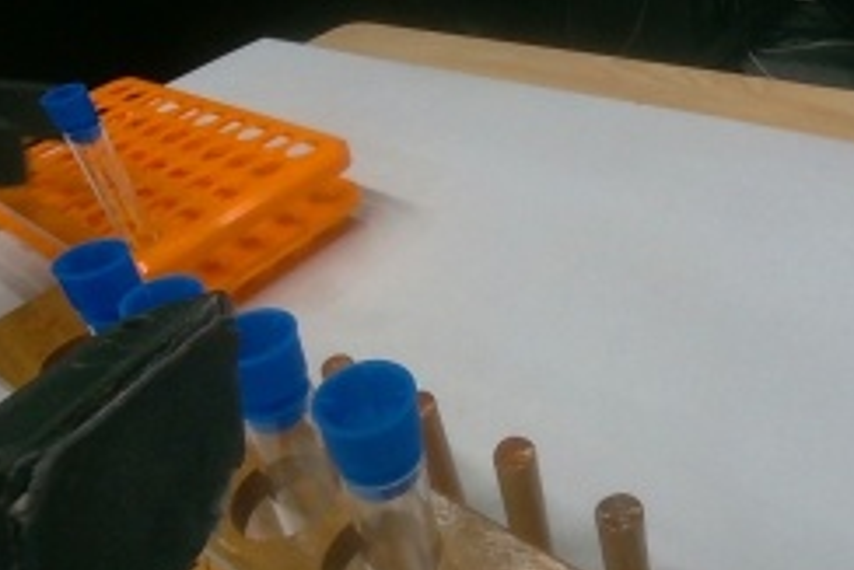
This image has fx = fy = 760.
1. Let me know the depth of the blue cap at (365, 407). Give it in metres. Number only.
0.120
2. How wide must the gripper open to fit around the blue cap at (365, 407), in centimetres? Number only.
1.4
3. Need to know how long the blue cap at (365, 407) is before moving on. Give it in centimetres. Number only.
2.1
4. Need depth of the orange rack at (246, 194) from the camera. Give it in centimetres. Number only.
35.0
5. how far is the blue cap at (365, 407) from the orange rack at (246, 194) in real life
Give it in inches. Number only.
10.2
